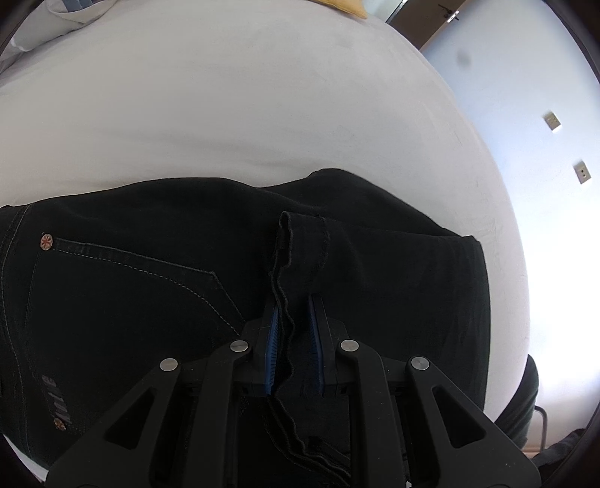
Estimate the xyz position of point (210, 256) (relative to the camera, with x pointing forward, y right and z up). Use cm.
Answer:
(15.4, -5.9, -0.7)

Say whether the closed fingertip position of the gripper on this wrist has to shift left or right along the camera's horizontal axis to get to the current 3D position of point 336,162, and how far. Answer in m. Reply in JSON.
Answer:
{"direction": "right", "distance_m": 0.048}

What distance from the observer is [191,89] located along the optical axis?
0.739ft

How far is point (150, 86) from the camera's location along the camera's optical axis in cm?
20.7

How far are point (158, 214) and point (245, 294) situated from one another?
0.091m

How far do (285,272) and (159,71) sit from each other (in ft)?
1.092

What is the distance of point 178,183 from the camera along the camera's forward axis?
162 millimetres

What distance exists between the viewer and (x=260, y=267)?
0.161 metres

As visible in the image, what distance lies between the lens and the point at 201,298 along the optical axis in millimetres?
141

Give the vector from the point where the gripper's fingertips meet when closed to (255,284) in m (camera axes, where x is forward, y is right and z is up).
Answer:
(0.025, -0.027, 0.008)

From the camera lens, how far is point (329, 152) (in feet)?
0.856

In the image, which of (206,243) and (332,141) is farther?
(332,141)

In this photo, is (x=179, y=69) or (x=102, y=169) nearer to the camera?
(x=102, y=169)

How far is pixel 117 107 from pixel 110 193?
0.462 ft

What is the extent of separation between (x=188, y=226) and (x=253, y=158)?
10.5cm

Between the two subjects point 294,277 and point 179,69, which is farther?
point 179,69

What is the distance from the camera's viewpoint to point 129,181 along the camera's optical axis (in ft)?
0.565

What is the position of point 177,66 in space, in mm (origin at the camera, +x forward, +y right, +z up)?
(231, -173, 261)

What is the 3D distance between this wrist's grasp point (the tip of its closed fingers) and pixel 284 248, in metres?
0.038

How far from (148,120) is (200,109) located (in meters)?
0.062

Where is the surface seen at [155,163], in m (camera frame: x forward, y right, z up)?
(0.186, -0.135, 0.079)

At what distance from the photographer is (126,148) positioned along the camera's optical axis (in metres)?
0.178

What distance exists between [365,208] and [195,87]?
0.844ft

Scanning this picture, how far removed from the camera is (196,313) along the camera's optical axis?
0.137 m
